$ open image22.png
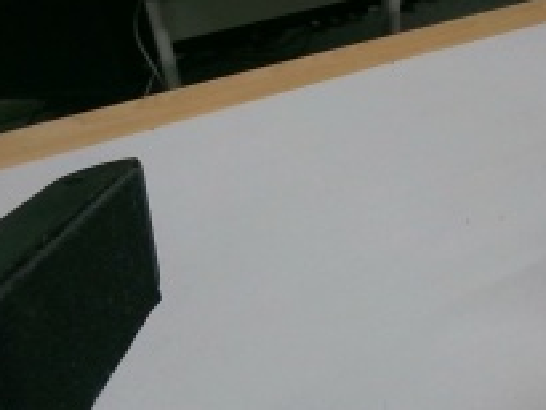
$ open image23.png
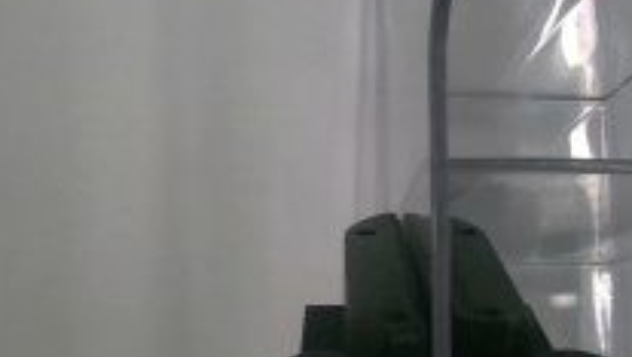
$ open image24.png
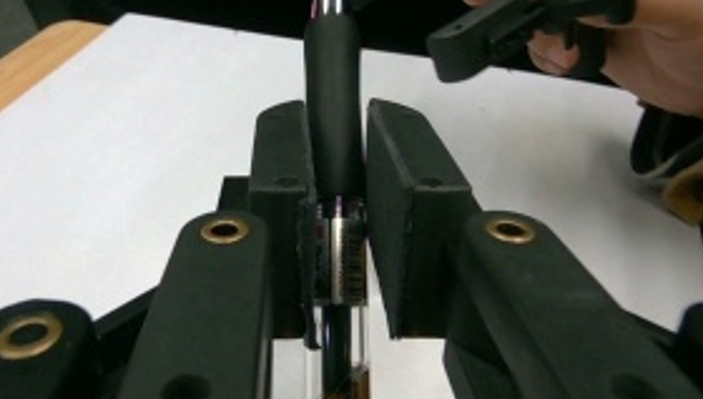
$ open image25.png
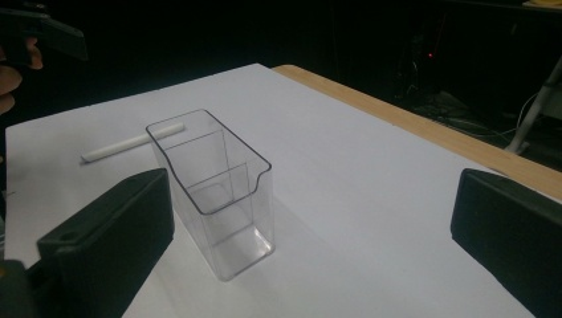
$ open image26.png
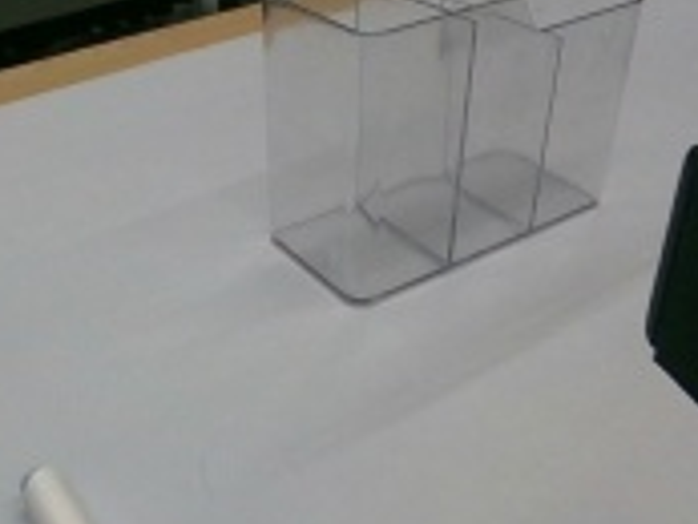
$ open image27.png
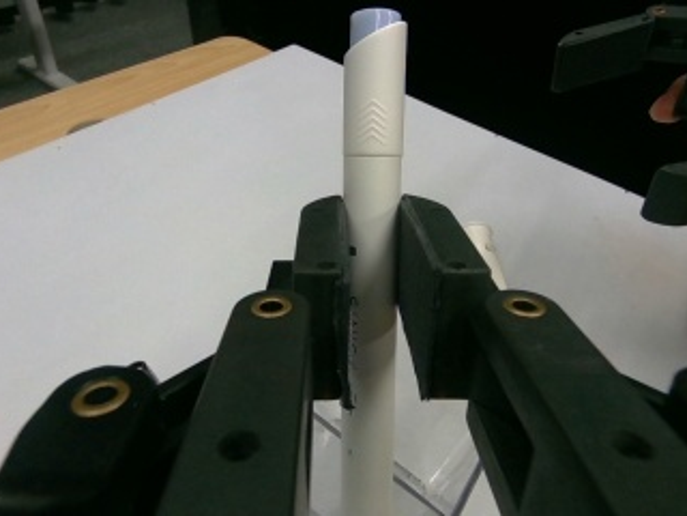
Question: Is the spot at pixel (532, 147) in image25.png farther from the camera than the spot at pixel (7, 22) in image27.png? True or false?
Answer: false

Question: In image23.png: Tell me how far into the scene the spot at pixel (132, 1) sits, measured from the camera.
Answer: approx. 17.5 cm

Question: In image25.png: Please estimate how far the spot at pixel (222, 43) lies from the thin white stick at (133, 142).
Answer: approx. 77.1 cm

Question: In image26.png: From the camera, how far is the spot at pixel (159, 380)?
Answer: approx. 28.4 cm

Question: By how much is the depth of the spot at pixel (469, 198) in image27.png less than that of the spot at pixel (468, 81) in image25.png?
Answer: 146.3 cm

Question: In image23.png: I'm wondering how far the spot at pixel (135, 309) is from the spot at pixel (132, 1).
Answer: approx. 7.8 cm

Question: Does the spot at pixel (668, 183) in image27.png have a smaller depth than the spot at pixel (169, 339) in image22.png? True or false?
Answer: true

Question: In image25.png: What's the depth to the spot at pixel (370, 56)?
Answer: approx. 160.6 cm

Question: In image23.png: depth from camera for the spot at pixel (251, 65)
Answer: approx. 17.3 cm

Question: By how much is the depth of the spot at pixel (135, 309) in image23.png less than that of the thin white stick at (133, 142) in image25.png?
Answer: 26.3 cm

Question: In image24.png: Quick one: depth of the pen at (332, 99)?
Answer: approx. 9.7 cm

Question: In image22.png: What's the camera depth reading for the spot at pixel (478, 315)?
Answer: approx. 25.4 cm

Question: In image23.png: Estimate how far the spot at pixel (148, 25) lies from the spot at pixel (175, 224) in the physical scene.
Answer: approx. 5.2 cm

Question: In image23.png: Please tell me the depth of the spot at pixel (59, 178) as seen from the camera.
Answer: approx. 16.5 cm

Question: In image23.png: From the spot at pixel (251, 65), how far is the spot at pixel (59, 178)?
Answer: approx. 5.5 cm

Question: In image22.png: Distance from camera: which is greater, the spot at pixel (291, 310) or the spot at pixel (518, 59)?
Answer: the spot at pixel (518, 59)

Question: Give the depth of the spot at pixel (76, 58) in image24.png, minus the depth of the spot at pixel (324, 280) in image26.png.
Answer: 14.2 cm

